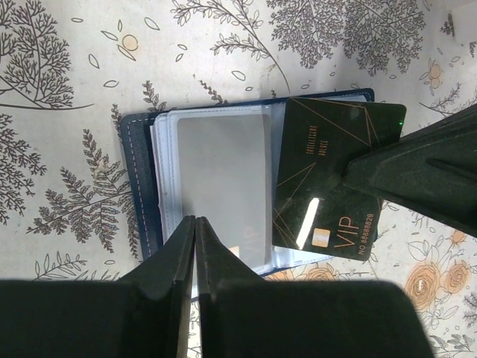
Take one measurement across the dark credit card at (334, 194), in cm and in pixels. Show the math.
Physical span ≈ 8.2 cm
Opposite edges: (327, 254), (346, 102)
Span in the image = sqrt((346 - 327)^2 + (254 - 102)^2) = 153 px
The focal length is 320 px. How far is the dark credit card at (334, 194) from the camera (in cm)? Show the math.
Distance from the camera = focal length * physical span / span in the image = 320 * 8.2 / 153 = 17.2 cm
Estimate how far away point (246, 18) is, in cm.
16.8
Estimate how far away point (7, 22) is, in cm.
13.2
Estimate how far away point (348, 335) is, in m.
0.030
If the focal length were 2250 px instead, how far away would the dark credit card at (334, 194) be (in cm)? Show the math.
Distance from the camera = focal length * physical span / span in the image = 2250 * 8.2 / 153 = 120.6 cm
